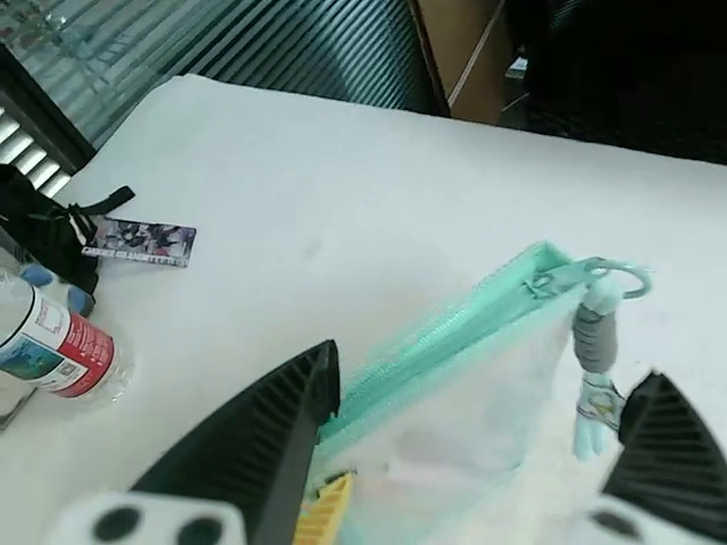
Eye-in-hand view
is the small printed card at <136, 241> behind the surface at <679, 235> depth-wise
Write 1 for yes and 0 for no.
1
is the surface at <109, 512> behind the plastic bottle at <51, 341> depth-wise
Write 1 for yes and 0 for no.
0
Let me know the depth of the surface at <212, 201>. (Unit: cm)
57.2cm.
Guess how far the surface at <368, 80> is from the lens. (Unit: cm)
111.5cm.
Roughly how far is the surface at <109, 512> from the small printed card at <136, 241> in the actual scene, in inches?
20.5in.
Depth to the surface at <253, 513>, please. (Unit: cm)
8.0cm.
